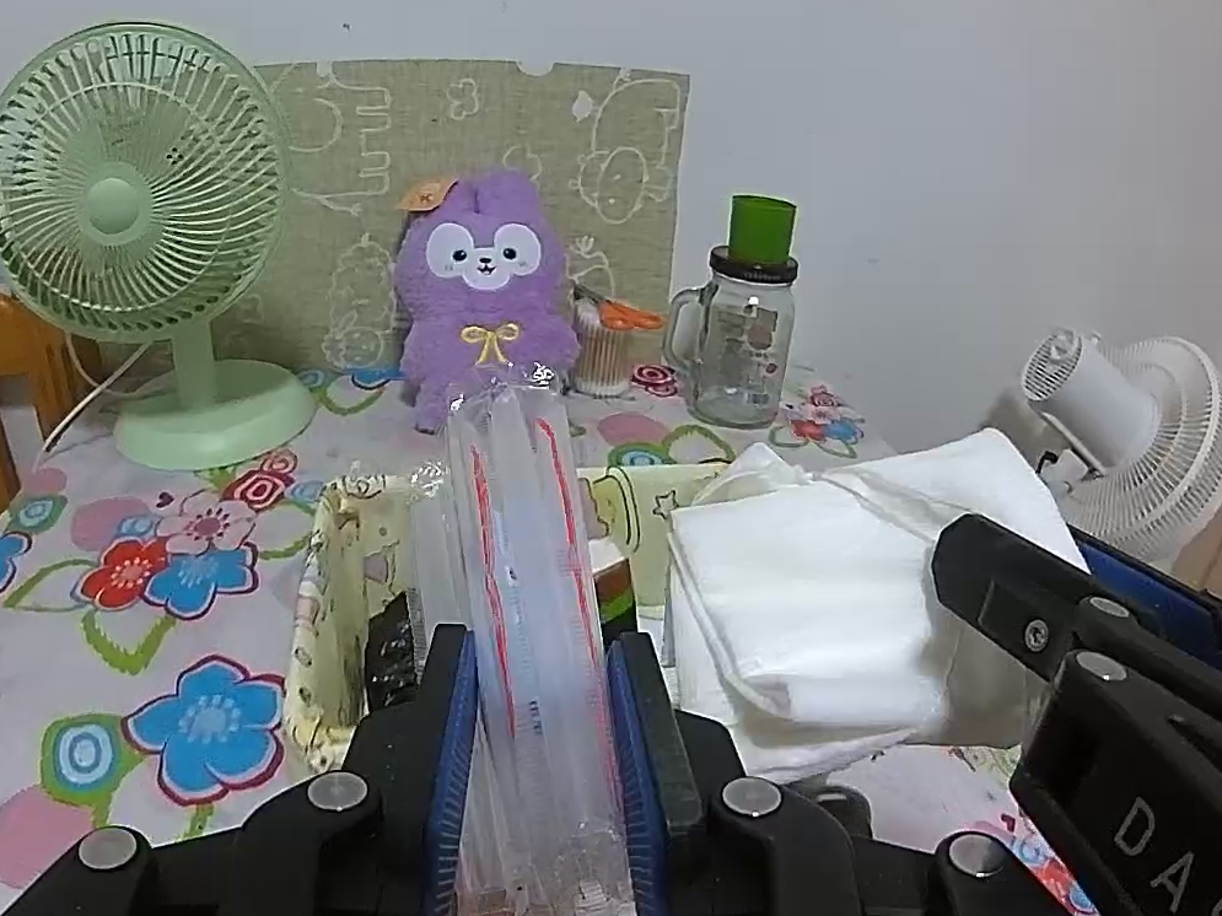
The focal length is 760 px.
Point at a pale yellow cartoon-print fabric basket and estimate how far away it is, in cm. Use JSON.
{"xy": [639, 502], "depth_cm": 36.5}
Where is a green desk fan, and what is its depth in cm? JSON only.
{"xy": [128, 163], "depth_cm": 38.2}
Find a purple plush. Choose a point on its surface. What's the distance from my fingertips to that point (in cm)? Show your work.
Where the fingertips would meet: pixel (533, 650), depth ≈ 13.1 cm
Purple plush: pixel (482, 269), depth ≈ 58.4 cm
Forward = object depth − fingertip depth = 58.4 − 13.1 = 45.3 cm
Right of the fingertips ≈ -4.2 cm
Down from the fingertips ≈ -18.0 cm
Straight-line distance = √(forward² + right² + down²) = √(45.3² + (-4.2)² + (-18.0)²) = 48.9 cm
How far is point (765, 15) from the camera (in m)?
0.594
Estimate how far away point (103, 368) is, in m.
0.660
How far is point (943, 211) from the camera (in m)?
0.705
